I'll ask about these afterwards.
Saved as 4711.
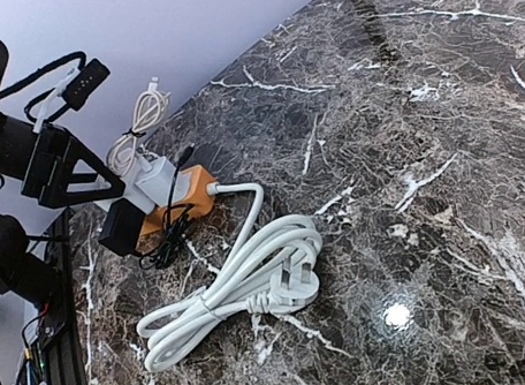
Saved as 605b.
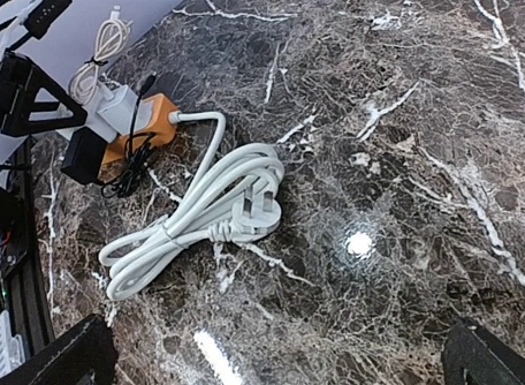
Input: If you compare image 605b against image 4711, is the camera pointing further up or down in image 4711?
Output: Up.
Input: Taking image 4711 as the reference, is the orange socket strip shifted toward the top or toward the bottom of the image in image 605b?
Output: Toward the top.
